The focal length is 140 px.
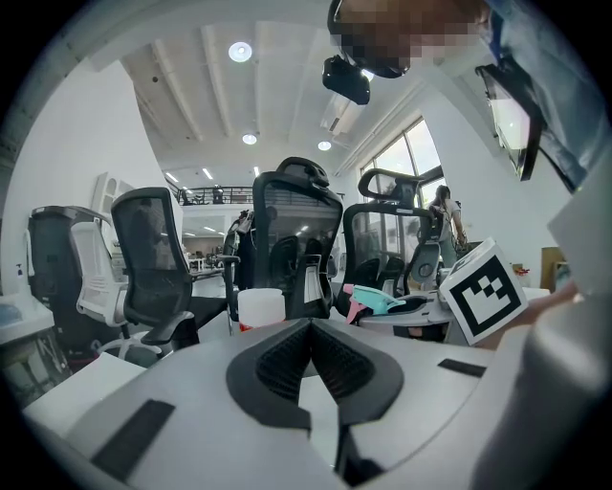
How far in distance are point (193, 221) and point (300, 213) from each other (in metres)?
6.159

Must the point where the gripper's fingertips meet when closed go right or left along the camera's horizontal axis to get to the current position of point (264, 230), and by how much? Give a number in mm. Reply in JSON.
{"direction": "left", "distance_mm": 169}

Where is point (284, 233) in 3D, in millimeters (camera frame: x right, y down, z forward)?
(-94, -49, 610)

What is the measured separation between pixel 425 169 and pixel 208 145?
7.155 m

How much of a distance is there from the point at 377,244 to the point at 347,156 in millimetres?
5337

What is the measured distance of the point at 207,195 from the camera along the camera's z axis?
16.520 ft

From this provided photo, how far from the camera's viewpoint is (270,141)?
185.40 inches

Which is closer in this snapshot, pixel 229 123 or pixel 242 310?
pixel 242 310

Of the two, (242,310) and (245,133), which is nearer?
(242,310)

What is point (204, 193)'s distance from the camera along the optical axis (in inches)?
193.57

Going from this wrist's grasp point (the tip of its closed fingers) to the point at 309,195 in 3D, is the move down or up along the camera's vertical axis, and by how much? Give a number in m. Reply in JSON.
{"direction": "up", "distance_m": 0.278}

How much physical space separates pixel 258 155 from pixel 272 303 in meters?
6.166

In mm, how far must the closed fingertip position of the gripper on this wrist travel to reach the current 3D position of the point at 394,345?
63

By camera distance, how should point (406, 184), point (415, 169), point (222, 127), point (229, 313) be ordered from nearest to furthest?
point (406, 184) → point (229, 313) → point (415, 169) → point (222, 127)

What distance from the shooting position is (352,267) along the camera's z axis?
734mm

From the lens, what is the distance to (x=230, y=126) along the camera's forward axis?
3976mm

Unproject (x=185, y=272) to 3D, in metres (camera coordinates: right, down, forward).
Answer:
(-0.498, 0.110, 0.485)

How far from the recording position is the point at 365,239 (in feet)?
2.186

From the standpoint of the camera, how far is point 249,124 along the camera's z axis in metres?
4.076

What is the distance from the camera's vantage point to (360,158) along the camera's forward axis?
4.632 m

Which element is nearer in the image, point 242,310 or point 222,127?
point 242,310

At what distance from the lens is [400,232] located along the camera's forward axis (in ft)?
2.137

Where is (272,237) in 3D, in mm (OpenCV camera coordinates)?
(-140, -31, 577)

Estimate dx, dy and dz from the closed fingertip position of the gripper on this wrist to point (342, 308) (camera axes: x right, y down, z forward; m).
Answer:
(0.205, 0.317, 0.683)

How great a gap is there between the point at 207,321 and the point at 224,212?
547.5 cm

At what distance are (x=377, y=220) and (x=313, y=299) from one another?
46.3 cm

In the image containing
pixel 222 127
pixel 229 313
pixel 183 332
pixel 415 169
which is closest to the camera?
pixel 183 332
